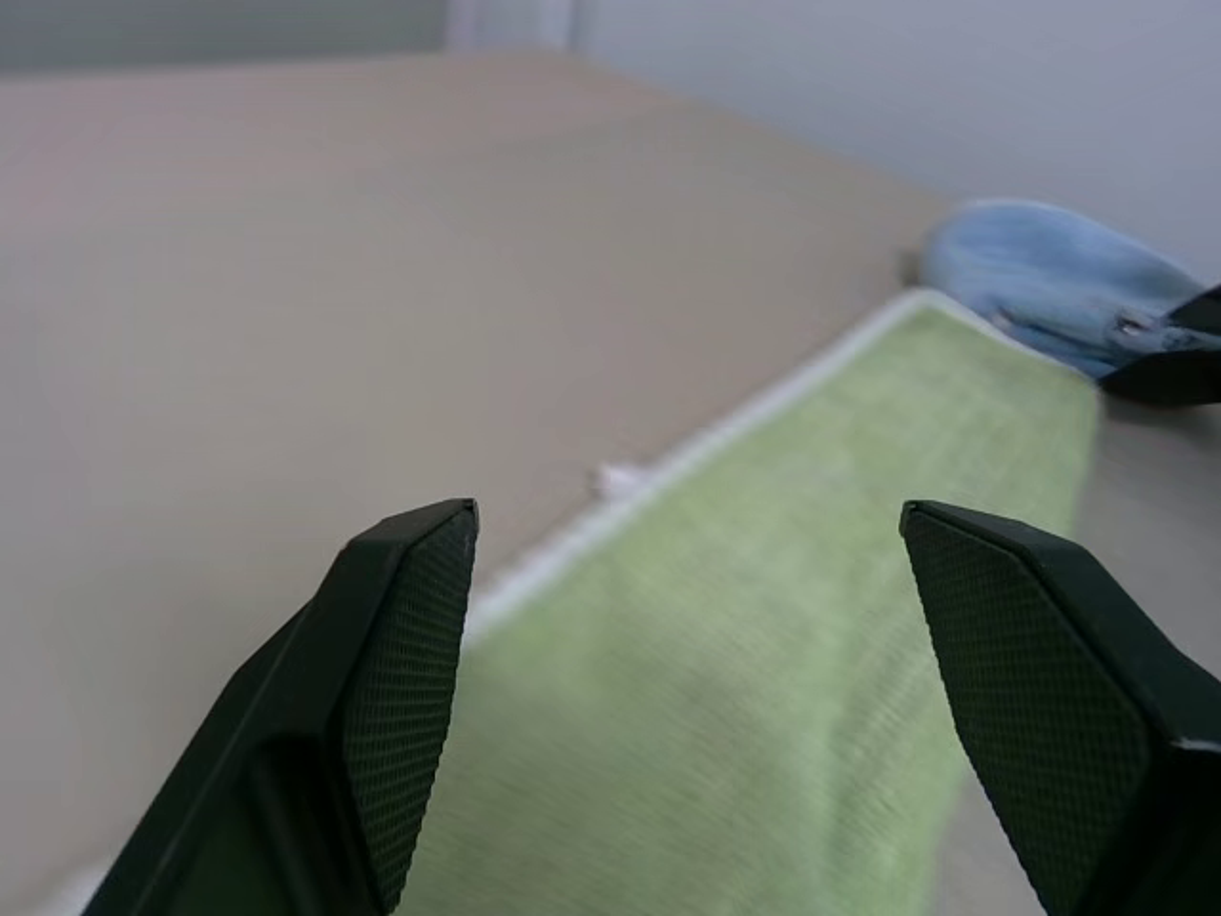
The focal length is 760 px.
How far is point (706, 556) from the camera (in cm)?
21.6
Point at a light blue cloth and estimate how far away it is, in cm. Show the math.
Pixel: (1065, 285)
Endpoints: (943, 224), (1191, 348)
Apparent size = sqrt((1191 - 943)**2 + (348 - 224)**2) = 277 px
Actual size ~ 13.3 cm
Depth = focal length * actual size / apparent size = 760 * 13.3 / 277 = 36.5 cm
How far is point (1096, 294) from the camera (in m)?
0.39
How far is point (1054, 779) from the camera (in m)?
0.07
